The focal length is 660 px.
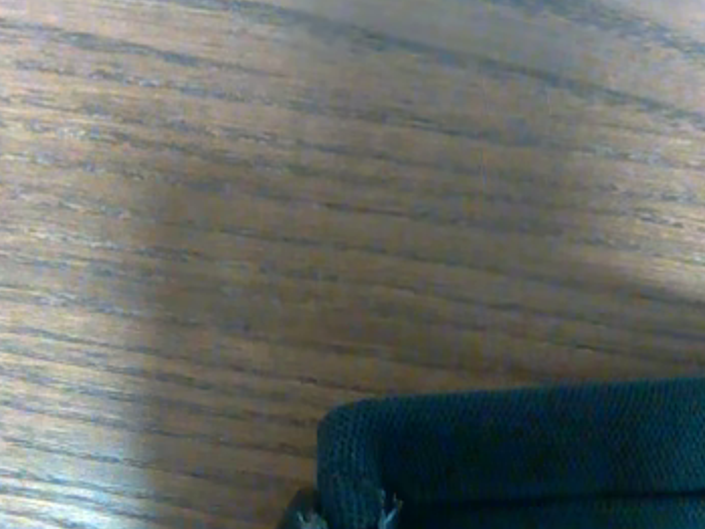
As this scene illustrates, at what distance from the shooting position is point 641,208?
4.88 inches

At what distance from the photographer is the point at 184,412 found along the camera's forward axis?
0.119 metres

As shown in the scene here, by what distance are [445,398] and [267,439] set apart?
0.113ft

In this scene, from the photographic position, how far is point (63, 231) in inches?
4.75

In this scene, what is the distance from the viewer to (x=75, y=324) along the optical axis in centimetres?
11.9

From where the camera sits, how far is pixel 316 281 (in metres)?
0.121

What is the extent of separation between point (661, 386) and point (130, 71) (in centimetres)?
11.0

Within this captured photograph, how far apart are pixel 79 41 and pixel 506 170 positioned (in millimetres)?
83

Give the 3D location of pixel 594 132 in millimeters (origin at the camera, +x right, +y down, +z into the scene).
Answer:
(46, -25, 125)

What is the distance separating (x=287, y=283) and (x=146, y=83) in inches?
1.80

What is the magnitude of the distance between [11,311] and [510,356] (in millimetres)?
92

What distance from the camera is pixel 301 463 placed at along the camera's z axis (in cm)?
11.9

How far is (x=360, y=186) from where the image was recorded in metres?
0.123

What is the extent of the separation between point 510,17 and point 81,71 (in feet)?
0.266

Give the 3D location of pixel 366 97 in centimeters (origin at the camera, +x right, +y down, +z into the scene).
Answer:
(0.3, -3.1, 12.4)

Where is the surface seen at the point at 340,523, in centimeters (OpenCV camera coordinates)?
(-0.2, 3.6, 9.0)

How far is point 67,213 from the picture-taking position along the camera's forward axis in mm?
121

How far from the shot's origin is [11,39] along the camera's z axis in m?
0.123
